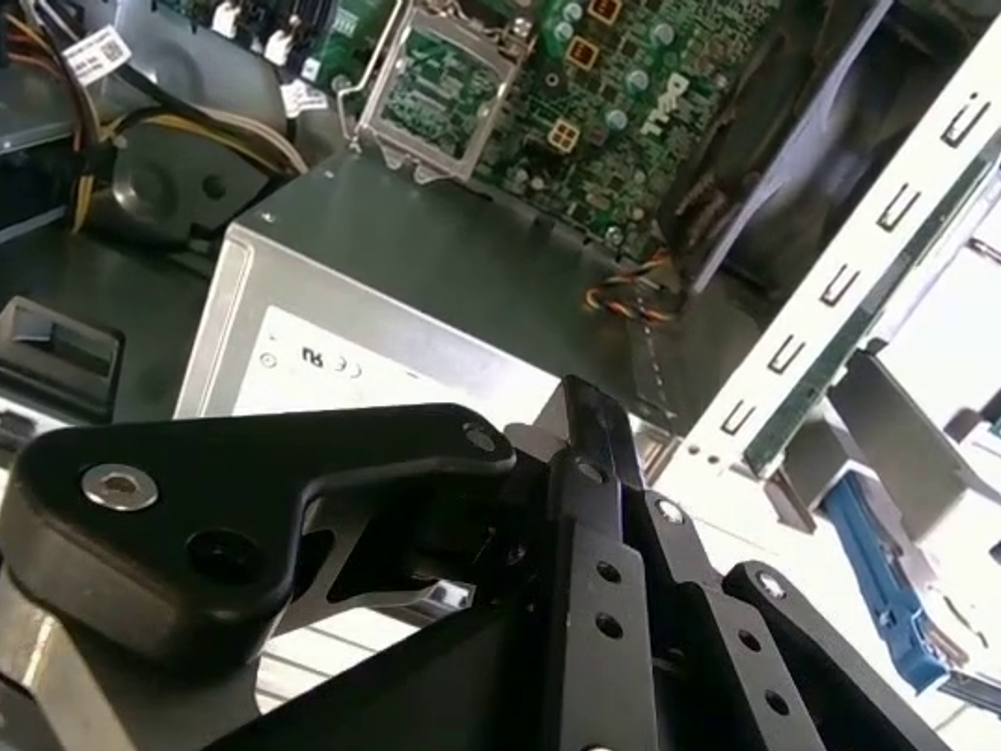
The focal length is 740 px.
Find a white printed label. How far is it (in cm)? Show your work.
Location: (101, 51)
Opposite edges: (73, 70), (122, 39)
Span in the image = sqrt((122 - 73)**2 + (70 - 39)**2) = 58 px
Physical span ~ 2.2 cm
Distance from the camera = focal length * physical span / span in the image = 740 * 2.2 / 58 = 28.1 cm
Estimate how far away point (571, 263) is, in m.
0.32
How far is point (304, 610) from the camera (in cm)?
9.3
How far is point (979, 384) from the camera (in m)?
0.38
